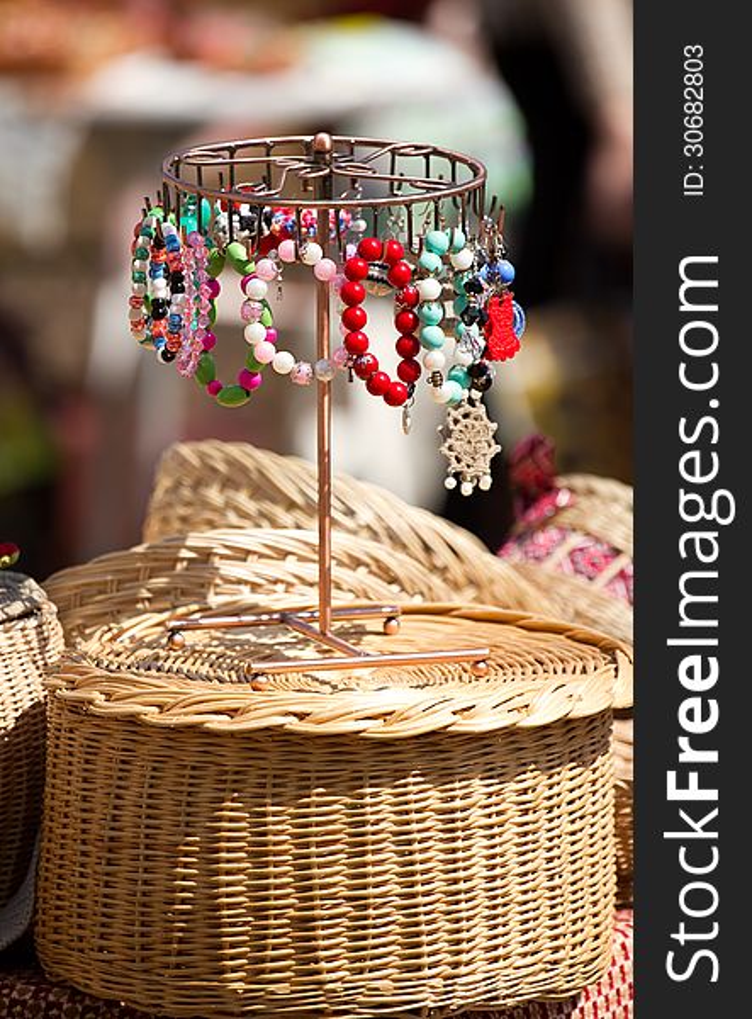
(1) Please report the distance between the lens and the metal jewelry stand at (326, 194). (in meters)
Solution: 1.467m.
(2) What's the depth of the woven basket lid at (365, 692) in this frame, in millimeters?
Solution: 1400mm.
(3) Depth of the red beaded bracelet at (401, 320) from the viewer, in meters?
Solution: 1.417m.
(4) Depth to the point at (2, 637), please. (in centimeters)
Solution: 148.2cm.
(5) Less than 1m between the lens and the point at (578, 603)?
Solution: No.
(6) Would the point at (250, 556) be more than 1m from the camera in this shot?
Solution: Yes.
